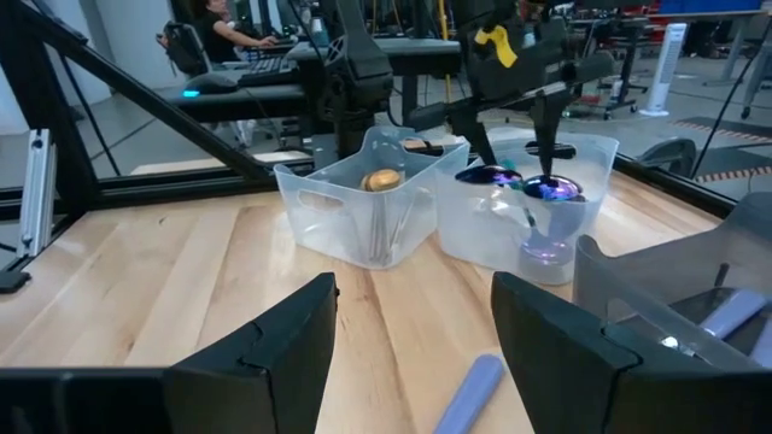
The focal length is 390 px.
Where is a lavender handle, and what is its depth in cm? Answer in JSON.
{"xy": [475, 391], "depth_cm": 23.2}
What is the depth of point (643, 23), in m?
3.69
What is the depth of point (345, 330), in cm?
29.0
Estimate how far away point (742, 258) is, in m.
0.30
